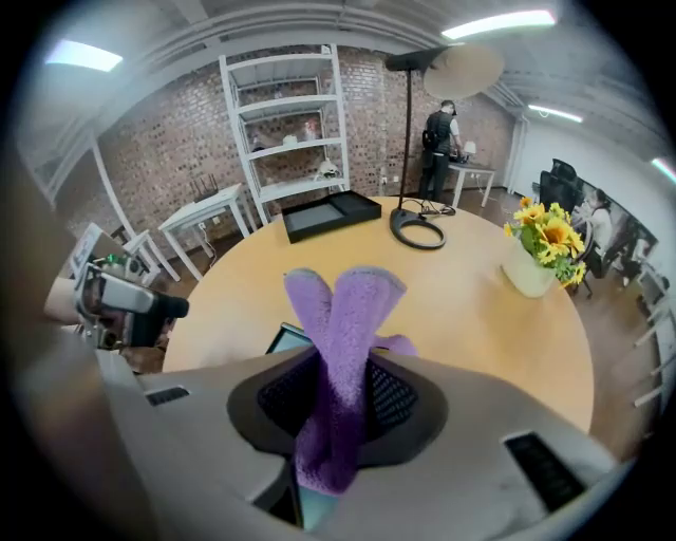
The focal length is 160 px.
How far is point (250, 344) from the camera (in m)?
0.229
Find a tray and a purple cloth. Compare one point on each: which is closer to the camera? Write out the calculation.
Tray: pixel (336, 211), depth ~ 56.4 cm
Purple cloth: pixel (341, 323), depth ~ 8.7 cm
Comparison: 8.7 < 56.4
Closer: purple cloth
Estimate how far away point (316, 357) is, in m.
0.091
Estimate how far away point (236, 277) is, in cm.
36.1
